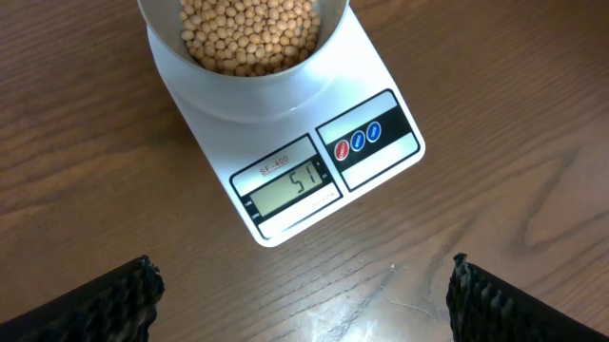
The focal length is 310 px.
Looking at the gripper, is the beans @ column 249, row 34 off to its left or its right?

Left

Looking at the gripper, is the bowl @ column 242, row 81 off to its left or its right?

Left

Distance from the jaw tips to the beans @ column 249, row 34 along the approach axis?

Approximately 14.6 centimetres

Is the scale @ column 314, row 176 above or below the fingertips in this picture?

Above

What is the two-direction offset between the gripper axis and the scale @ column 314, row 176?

0.6 centimetres to the right and 3.3 centimetres down

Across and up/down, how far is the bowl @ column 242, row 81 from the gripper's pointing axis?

3.7 centimetres to the left and 4.0 centimetres up

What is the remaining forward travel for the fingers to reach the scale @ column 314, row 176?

Approximately 13.6 centimetres

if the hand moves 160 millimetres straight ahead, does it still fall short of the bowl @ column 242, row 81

No

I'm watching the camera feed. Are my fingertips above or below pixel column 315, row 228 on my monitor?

Below

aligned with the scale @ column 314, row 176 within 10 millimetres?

No

